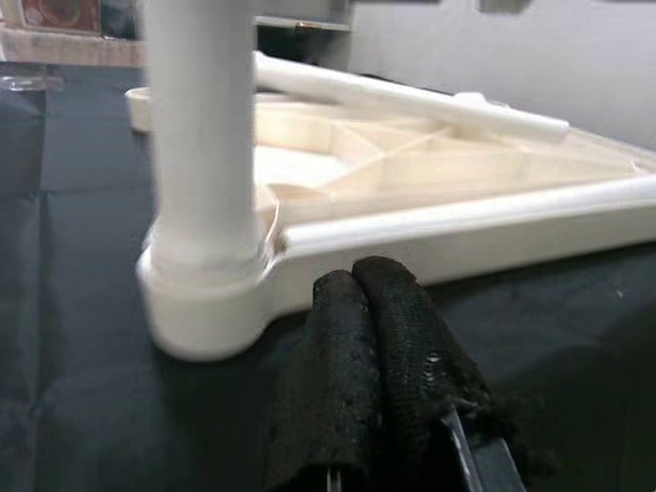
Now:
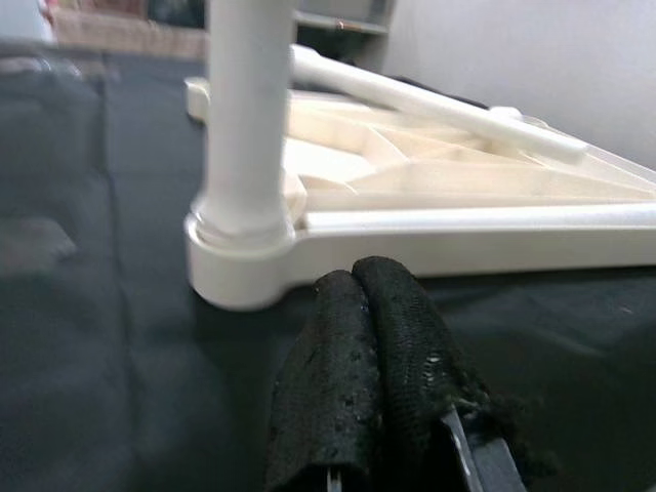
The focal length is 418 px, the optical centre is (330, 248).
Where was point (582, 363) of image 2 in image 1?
[582, 358]
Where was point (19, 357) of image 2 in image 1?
out of view
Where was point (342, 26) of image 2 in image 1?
[302, 26]
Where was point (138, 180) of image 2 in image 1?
[78, 198]
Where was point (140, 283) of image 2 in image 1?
[71, 314]
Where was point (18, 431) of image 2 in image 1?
out of view
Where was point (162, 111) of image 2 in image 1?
[111, 123]
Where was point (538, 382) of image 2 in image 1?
[536, 386]
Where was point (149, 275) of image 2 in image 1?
[82, 303]
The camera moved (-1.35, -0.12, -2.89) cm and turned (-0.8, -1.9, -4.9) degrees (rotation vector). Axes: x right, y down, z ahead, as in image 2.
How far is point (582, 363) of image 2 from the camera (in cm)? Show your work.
Same point in image 1: (582, 358)
Lens distortion: small
With the camera's turn undone = (582, 358) rotated by (0.8, 1.9, 4.9) degrees = (590, 376)
Shift in y = 376 − 363 = 13 px
Pixels from centre = 376 − 248 = 128 px
Depth = (focal length × move down − pixels from centre × move ahead) / shift = (418 × (-0.12) − 128 × (-2.89)) / 13 = (-50.16 − (-369.92)) / 13 = 319.76 / 13 = 24.6 cm
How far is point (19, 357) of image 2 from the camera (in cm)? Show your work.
Same point in image 1: out of view, so can't triangulate
Depth by eye ≈ 18.0 cm
